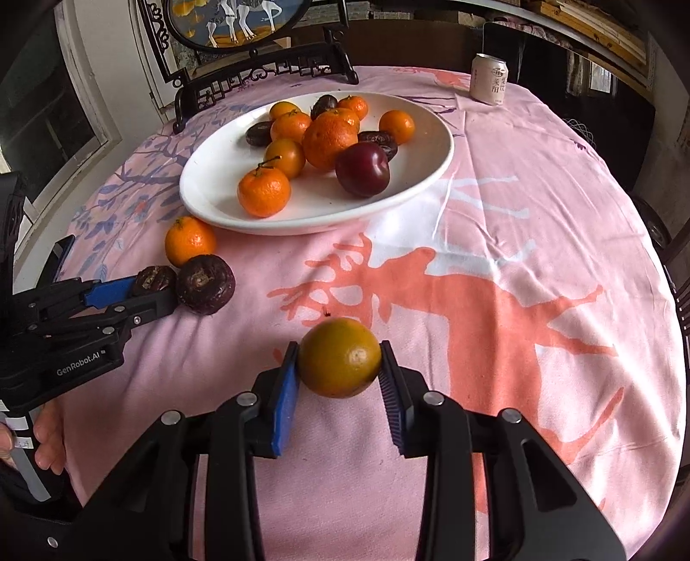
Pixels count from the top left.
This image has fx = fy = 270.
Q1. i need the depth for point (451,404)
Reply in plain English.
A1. It's about 75 millimetres away.

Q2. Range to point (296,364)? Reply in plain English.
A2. About 114 millimetres from the camera.

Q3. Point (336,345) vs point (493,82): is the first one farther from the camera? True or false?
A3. false

